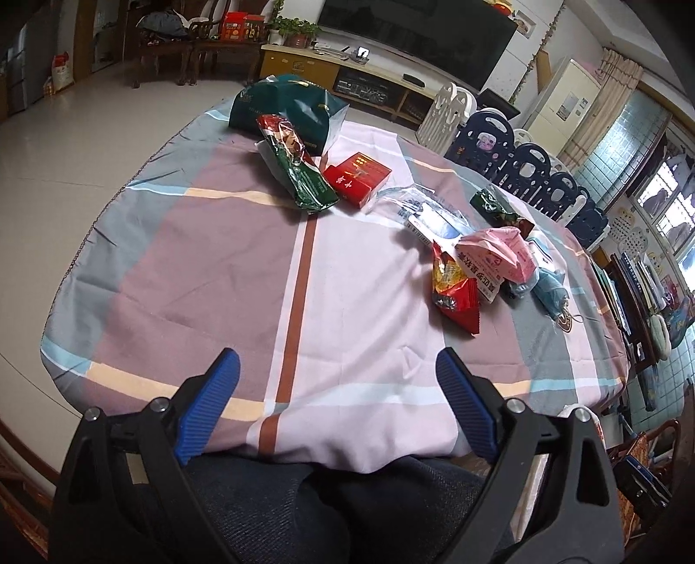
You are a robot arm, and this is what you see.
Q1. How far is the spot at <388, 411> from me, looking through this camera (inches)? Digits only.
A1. 6.7

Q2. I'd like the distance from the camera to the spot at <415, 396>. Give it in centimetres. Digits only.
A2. 18.6

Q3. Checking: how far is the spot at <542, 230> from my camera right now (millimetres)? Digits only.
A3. 524

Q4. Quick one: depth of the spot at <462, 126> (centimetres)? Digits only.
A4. 123.9

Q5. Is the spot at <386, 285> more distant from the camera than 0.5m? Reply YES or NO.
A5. NO

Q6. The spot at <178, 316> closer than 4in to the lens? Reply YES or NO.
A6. NO

